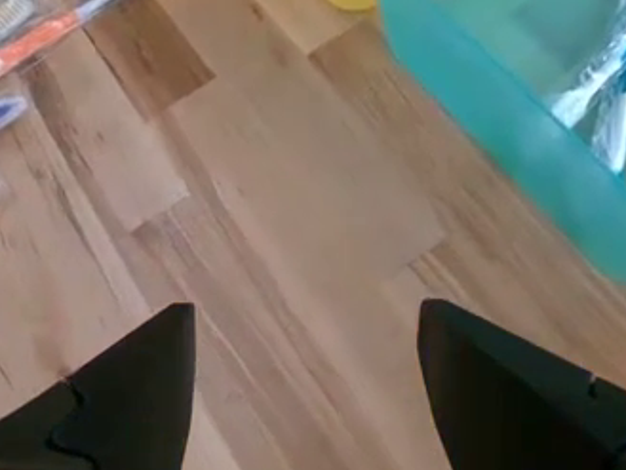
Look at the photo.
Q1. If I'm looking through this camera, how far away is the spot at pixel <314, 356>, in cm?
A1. 26.0 cm.

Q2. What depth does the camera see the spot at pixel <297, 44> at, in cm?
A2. 31.7 cm.

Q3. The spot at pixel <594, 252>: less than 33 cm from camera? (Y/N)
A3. Y.

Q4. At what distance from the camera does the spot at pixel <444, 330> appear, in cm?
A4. 9.6 cm.

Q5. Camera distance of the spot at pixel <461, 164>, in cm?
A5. 28.6 cm.

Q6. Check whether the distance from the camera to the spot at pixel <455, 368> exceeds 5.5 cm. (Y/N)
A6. Y.

